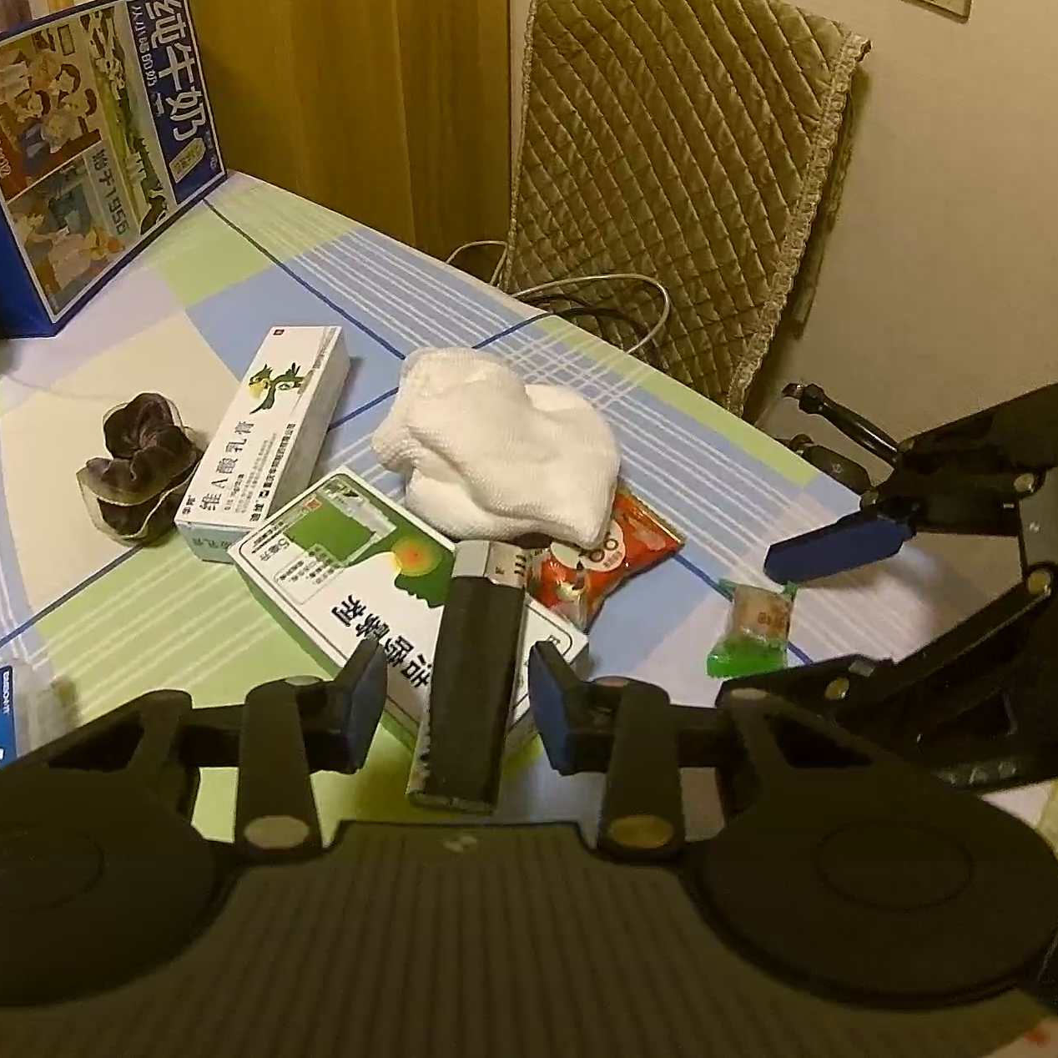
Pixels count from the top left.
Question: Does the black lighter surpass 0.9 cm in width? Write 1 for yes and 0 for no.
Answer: 1

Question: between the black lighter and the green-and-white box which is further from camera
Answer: the green-and-white box

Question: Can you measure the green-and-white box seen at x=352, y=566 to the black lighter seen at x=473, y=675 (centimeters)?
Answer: about 6.2 cm

